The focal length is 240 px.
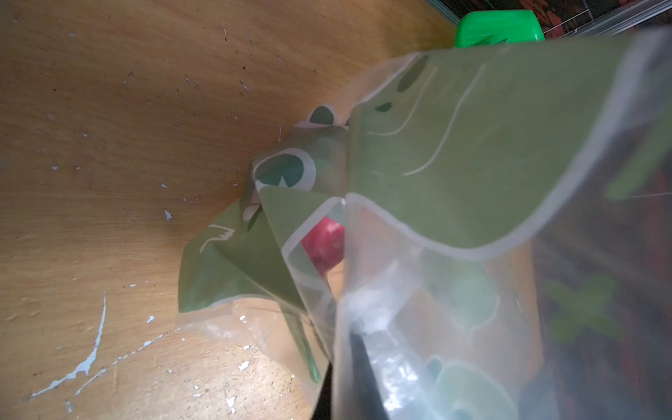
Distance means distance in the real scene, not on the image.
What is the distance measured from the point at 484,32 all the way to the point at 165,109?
1.361 ft

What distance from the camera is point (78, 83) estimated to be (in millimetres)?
159

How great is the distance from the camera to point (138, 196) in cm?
17.1

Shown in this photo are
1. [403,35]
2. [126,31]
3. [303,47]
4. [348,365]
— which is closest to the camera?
[348,365]

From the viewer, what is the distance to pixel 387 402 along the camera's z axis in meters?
0.119

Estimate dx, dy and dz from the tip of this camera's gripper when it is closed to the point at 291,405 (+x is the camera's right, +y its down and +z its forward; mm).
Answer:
(-50, 120, 126)

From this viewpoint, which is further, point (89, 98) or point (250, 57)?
point (250, 57)

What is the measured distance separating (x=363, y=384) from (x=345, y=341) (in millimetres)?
18

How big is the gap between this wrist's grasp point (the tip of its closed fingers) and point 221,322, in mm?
145

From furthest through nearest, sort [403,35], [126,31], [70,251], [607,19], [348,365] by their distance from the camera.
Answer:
[607,19] → [403,35] → [126,31] → [70,251] → [348,365]

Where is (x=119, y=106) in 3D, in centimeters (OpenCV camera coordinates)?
(-16.3, -7.2, 17.0)

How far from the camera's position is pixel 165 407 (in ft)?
0.559

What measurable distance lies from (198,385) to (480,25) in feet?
1.593

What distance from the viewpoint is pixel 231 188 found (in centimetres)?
20.7

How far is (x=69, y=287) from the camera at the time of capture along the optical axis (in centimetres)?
14.9

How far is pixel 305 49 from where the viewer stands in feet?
0.865

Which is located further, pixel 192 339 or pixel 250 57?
pixel 250 57

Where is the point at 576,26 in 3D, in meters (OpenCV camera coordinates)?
(0.532, -0.402, 0.539)

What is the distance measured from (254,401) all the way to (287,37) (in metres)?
0.334

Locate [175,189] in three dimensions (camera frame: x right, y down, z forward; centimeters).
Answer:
(-13.2, -1.7, 18.4)

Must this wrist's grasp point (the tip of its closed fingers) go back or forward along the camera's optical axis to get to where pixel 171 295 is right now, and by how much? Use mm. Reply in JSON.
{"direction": "forward", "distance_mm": 82}

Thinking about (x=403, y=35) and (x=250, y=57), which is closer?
(x=250, y=57)

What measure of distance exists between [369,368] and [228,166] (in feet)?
0.629

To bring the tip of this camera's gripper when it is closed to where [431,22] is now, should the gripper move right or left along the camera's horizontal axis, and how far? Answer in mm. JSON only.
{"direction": "right", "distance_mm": 156}

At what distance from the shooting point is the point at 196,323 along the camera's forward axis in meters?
0.185

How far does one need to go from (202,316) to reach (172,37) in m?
0.213

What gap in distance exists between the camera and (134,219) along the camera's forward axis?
16.9cm
